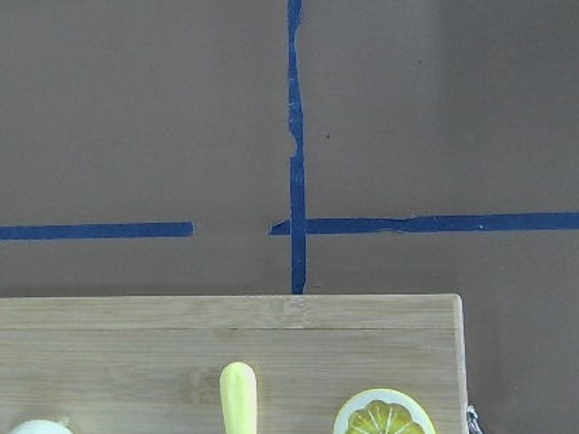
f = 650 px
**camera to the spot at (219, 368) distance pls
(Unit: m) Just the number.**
0.415

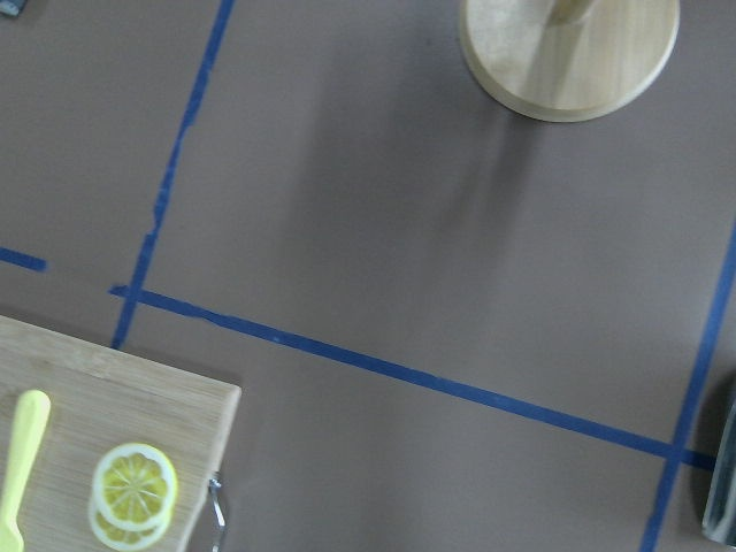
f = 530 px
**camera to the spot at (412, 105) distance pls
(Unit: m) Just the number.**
0.388

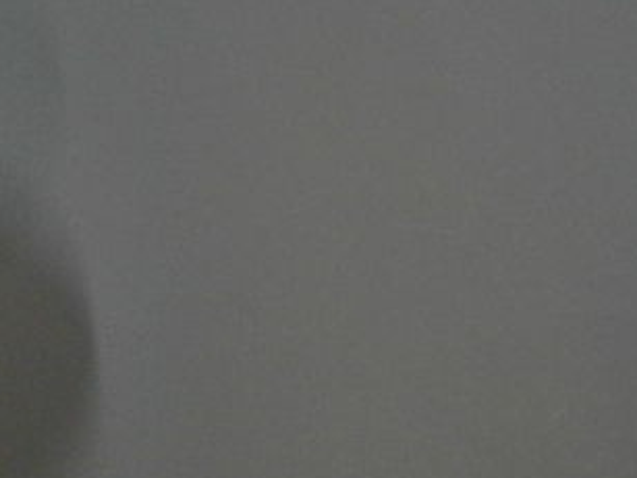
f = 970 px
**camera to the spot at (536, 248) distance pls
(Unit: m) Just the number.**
0.370

